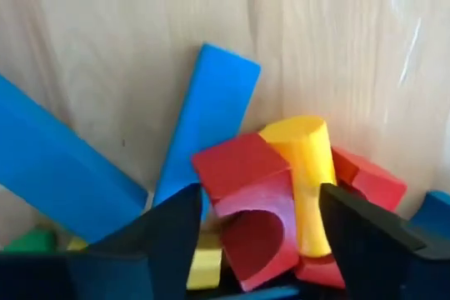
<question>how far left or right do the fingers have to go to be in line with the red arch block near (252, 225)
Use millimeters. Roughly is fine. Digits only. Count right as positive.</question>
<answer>-4</answer>
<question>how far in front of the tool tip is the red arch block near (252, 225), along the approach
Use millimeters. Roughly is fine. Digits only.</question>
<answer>13</answer>
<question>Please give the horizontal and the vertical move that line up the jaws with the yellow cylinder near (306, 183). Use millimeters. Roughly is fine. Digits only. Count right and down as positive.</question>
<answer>[+16, -5]</answer>
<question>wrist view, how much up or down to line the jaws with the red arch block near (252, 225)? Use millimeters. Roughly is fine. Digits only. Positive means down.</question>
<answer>+24</answer>
